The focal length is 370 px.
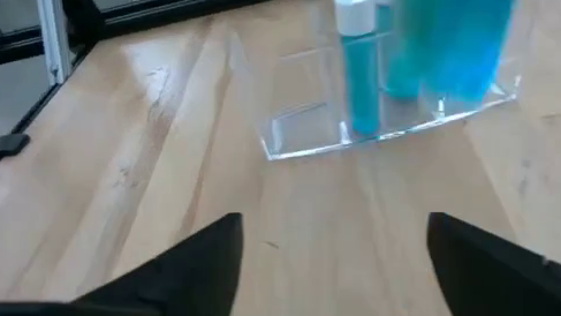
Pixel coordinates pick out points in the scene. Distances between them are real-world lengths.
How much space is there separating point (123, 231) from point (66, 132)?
0.179m

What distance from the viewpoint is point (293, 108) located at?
31.2cm

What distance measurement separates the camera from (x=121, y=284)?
0.216 ft

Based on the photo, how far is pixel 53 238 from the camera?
10.80 inches

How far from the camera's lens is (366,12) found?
0.666 feet

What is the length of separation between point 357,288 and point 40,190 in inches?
10.89

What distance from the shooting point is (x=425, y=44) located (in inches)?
8.27

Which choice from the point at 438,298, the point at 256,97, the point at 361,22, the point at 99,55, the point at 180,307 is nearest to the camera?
the point at 180,307

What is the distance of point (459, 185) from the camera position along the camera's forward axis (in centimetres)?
21.5

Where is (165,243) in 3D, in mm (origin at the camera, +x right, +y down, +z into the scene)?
(-73, 55, 242)

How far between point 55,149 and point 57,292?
171mm

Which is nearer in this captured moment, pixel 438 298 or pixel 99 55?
pixel 438 298

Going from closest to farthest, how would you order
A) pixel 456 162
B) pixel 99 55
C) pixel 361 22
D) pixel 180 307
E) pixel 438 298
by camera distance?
pixel 180 307
pixel 438 298
pixel 361 22
pixel 456 162
pixel 99 55

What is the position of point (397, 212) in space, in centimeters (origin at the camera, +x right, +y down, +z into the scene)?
(6.8, 3.2, 21.3)

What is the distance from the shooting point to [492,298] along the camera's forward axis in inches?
2.92

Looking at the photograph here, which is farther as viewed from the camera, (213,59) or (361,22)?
(213,59)

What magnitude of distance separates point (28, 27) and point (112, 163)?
16.91 inches

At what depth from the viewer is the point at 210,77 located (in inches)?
15.19

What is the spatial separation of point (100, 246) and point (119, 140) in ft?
0.392

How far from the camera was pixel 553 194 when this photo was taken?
19.4 centimetres

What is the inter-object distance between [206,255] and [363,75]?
17.8 centimetres

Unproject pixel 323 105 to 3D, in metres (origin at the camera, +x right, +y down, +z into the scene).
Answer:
(0.035, -0.042, 0.304)

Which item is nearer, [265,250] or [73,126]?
[265,250]
